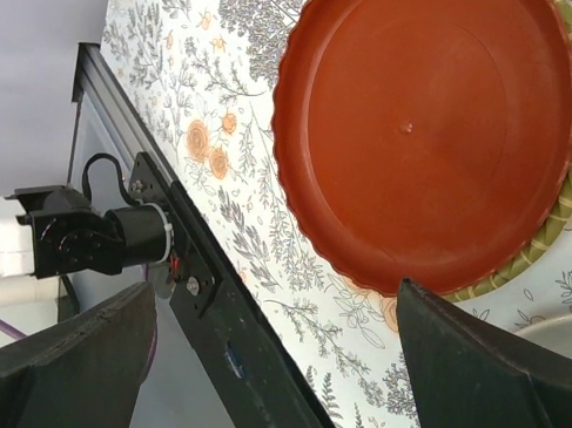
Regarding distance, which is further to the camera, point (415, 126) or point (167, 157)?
point (167, 157)

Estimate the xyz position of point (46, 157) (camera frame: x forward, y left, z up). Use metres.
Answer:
(0.725, 0.379, 0.089)

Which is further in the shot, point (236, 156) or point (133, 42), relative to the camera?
point (133, 42)

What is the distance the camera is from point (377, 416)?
30.5cm

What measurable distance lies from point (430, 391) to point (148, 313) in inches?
3.26

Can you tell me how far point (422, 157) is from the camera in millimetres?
238

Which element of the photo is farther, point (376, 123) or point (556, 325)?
point (376, 123)

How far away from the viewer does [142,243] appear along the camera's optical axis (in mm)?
458

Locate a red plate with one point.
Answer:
(432, 110)

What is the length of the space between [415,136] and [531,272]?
8.7cm

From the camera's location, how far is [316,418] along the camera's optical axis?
359 millimetres

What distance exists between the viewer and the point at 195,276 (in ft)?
1.529

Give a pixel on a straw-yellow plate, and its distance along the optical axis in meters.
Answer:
(569,197), 0.183 meters

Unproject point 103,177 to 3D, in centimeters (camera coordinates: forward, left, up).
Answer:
(64.1, 25.4, 5.1)

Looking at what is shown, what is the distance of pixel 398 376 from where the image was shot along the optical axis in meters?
0.289

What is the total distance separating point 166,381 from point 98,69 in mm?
415

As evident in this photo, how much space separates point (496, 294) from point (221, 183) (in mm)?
255

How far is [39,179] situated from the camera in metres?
0.747

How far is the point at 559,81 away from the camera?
7.21 inches
